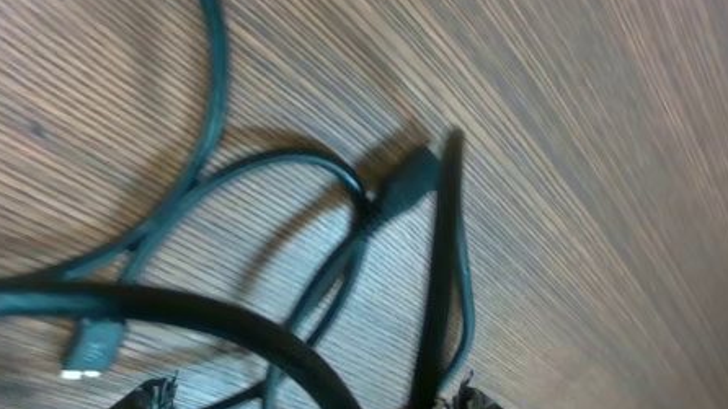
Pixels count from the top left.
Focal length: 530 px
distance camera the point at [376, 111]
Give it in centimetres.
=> 18.0 cm
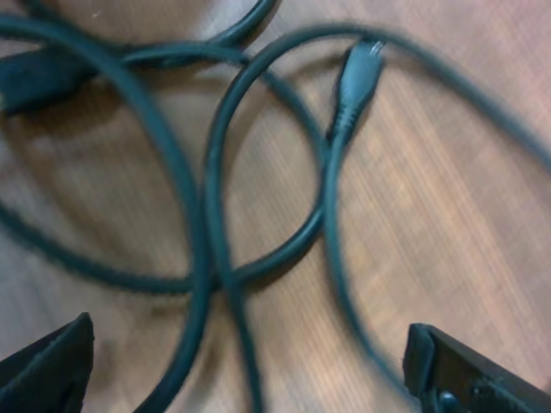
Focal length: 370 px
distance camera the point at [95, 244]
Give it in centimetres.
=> 11.1 cm
